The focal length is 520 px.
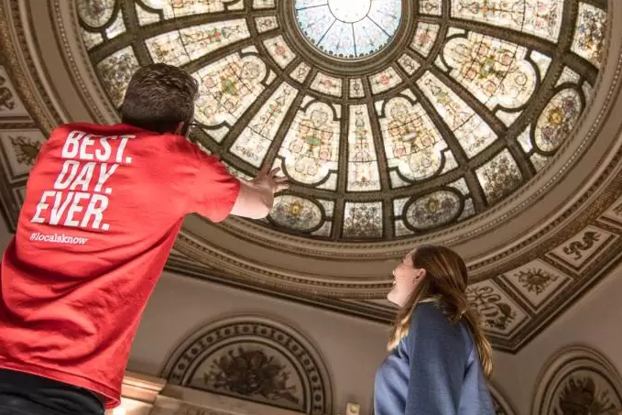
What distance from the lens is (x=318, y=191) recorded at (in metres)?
12.3

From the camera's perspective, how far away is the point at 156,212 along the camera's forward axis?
208cm

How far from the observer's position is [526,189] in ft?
31.3

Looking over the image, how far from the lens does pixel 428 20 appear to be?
10.7m

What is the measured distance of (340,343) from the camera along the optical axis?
1160 centimetres

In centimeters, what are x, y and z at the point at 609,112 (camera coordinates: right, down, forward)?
(473, -150, 769)

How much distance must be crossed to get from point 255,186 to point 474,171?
9.46 m

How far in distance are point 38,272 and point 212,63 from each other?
10067 millimetres

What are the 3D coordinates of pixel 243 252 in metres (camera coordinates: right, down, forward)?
(-1.41, 0.94, 11.38)

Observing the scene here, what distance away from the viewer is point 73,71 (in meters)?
8.95

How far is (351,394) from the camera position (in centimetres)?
1099

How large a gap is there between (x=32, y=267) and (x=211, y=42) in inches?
396

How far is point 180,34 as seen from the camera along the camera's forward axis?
35.6ft

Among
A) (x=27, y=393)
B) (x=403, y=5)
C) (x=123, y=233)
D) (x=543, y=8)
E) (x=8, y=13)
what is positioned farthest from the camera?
(x=403, y=5)

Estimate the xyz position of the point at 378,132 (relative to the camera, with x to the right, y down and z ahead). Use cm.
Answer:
(161, -177, 1199)

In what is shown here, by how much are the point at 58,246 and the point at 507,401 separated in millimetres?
11717

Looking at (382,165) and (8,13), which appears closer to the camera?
(8,13)

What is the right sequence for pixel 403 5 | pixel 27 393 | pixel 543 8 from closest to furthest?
1. pixel 27 393
2. pixel 543 8
3. pixel 403 5

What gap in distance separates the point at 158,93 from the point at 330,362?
31.8 feet

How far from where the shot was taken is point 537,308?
10792 millimetres

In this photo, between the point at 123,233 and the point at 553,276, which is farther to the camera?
the point at 553,276

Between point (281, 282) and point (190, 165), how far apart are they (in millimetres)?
9593

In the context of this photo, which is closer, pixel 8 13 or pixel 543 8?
pixel 8 13
